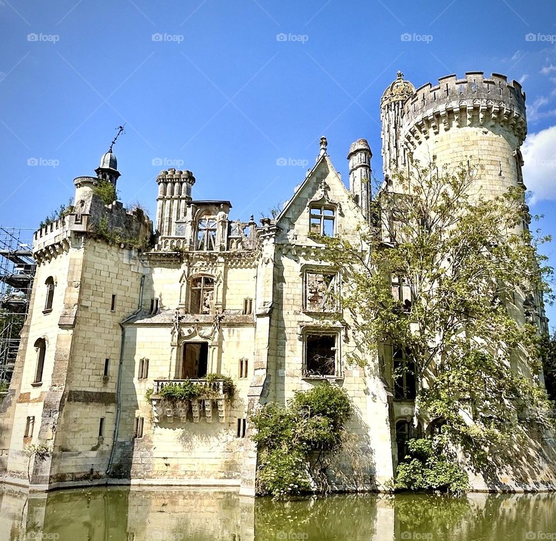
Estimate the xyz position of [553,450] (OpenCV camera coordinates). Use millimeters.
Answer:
(12877, 8418, 23893)

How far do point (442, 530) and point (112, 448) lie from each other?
1594 centimetres

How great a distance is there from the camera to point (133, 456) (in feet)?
81.3

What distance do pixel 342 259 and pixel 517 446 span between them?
11.6 metres

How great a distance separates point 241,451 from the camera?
24.5 m

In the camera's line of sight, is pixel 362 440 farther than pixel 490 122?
No

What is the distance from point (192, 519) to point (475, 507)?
10699 millimetres

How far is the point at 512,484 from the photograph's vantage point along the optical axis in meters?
22.6

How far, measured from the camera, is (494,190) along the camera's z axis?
2647 cm

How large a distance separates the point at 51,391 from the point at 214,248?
1115cm

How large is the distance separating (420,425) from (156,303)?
15.1m

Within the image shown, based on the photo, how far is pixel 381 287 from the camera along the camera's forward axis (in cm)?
2386

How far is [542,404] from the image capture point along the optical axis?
21.6 metres

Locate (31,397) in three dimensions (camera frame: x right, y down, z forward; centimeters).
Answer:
(-1230, 633, 2557)

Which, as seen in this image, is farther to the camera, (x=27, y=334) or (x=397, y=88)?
(x=397, y=88)

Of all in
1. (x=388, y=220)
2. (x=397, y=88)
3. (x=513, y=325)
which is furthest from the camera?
(x=397, y=88)

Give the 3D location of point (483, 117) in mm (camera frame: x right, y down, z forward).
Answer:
(11010, -8208, 27257)

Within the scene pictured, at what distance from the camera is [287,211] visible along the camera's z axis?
1024 inches

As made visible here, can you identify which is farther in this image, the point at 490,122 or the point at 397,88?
the point at 397,88

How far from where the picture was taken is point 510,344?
22.2m

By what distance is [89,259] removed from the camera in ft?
87.2

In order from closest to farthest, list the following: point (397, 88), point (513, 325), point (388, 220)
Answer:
1. point (513, 325)
2. point (388, 220)
3. point (397, 88)

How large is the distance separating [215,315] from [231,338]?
1.48 meters
